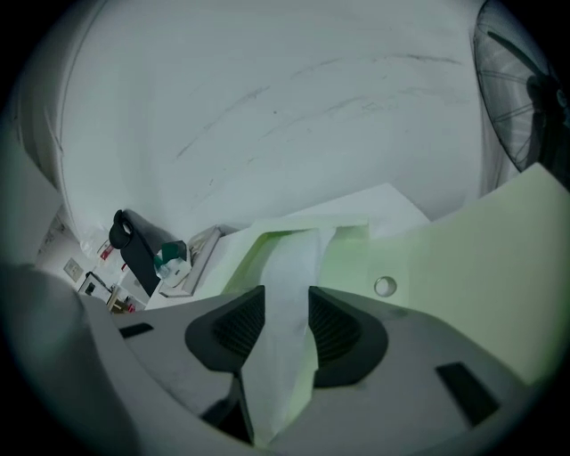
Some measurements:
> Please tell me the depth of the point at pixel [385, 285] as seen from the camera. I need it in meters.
Depth: 0.147 meters.
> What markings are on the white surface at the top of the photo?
Dark, streaky scuff marks
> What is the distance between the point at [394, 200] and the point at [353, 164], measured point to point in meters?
Best guess: 0.156 meters.
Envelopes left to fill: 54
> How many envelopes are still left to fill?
54 envelopes
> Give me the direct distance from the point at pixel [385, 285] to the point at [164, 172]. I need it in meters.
approx 0.667 meters
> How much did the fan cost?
Can't tell from the photo.
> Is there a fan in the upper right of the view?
Yes, there is.
